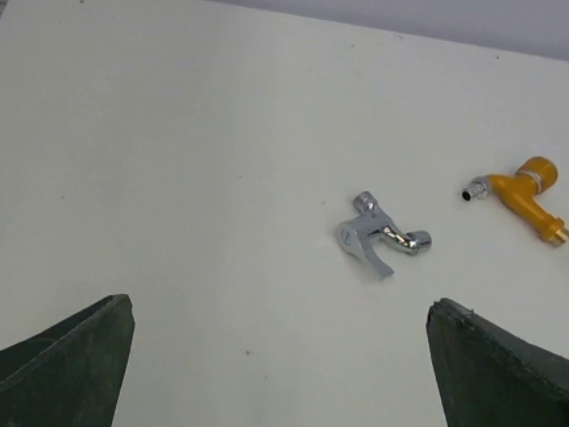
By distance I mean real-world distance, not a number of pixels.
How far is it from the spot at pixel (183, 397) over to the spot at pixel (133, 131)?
27.8 cm

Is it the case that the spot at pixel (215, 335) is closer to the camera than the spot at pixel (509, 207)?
yep

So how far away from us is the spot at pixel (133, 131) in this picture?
52.6 cm

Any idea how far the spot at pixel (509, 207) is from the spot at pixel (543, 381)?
52.4 cm

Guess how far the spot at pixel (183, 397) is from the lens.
37.7 cm

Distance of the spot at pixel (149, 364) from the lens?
38.7 cm

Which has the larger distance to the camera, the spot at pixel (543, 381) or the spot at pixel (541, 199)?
the spot at pixel (541, 199)

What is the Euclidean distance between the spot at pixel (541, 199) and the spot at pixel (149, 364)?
46.3 cm

